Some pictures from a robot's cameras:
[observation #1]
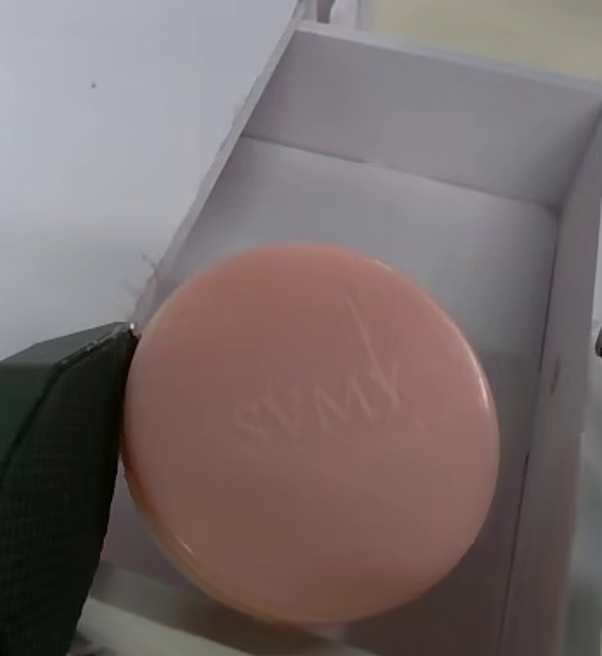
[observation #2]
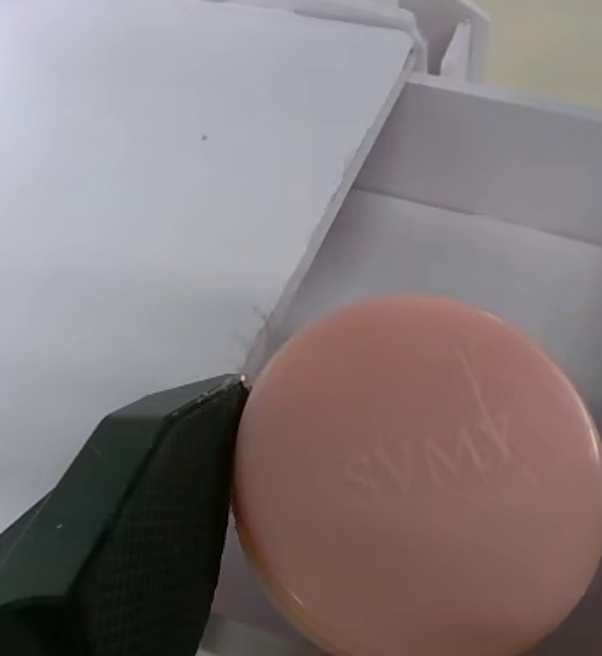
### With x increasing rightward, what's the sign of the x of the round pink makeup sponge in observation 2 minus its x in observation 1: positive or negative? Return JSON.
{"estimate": "positive"}

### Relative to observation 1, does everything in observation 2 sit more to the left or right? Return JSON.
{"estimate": "right"}

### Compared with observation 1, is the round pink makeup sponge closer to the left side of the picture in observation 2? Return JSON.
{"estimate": "no"}

